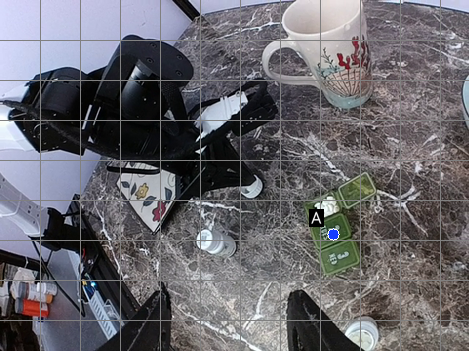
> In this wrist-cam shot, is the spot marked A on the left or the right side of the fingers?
Right.
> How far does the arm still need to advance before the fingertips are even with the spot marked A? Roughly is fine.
About 0.13 metres.
